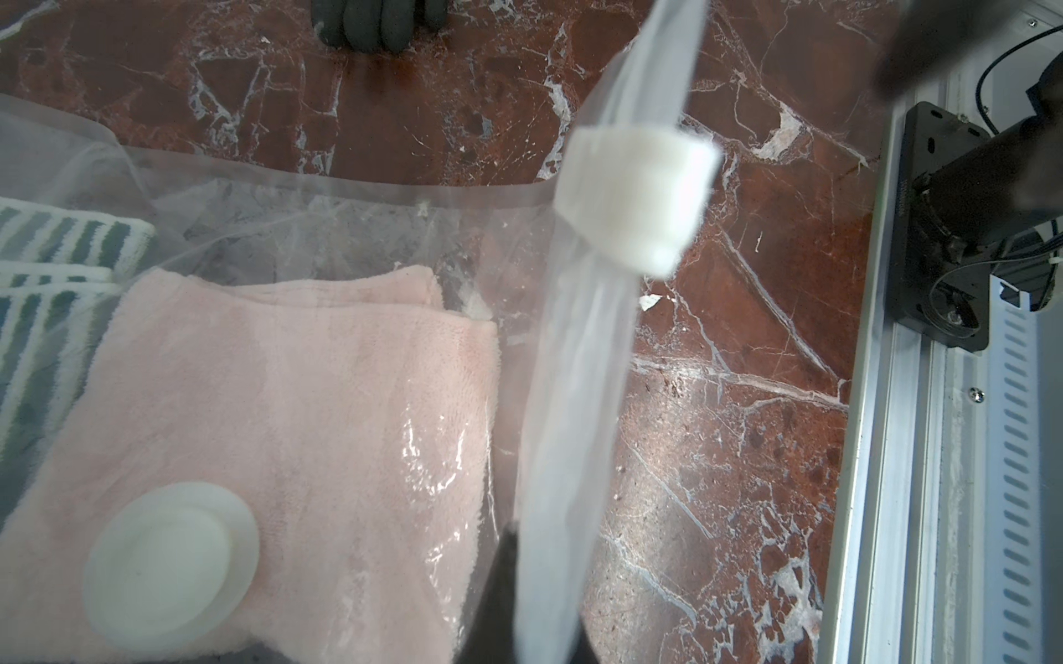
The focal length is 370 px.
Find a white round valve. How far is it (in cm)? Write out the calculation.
Position in the image: (170, 563)
Edge pixels: (115, 515), (224, 619)
Size in the image = sqrt((224 - 115)**2 + (619 - 515)**2) = 151 px
Real size ~ 5.6 cm
Depth = focal length * real size / size in the image = 370 * 5.6 / 151 = 13.7 cm
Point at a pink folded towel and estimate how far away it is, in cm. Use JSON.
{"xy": [287, 402], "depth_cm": 16.7}
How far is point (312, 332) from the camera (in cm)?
17.8
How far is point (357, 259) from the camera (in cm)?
23.0
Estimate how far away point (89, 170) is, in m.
0.223
